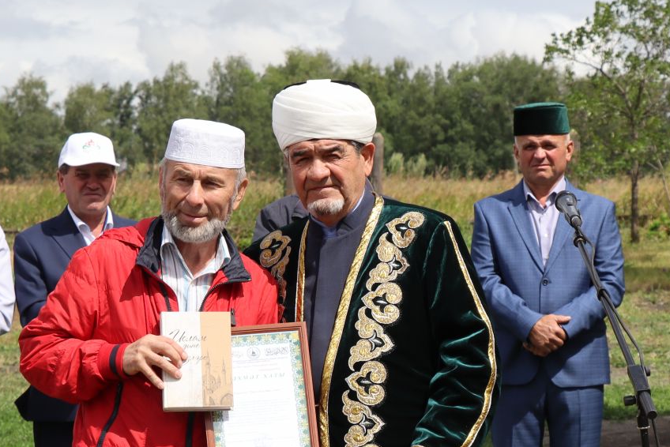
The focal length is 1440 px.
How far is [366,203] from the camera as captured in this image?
4.13 meters

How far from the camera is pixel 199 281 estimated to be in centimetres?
405

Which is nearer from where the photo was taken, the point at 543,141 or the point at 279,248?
the point at 279,248

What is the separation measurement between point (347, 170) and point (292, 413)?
71cm

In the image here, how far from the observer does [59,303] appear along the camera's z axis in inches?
159

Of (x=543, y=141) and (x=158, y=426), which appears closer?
(x=158, y=426)

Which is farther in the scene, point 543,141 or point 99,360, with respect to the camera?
point 543,141

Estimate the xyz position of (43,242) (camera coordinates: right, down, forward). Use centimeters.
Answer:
(-135, 9, 679)

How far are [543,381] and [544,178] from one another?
1.03 m

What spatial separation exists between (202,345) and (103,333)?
0.36 metres

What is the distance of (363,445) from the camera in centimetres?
390

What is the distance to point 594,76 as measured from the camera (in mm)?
29571

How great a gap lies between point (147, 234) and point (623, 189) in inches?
1338

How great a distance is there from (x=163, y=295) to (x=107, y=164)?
115 inches

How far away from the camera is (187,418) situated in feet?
12.8

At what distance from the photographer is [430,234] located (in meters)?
4.06

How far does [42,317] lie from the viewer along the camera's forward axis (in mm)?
4058

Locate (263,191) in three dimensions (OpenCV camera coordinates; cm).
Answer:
(-151, -67, 3089)

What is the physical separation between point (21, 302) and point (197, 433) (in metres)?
3.08

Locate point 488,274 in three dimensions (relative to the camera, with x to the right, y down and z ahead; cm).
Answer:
(80, 26, 746)

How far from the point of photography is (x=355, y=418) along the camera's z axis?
12.8 feet
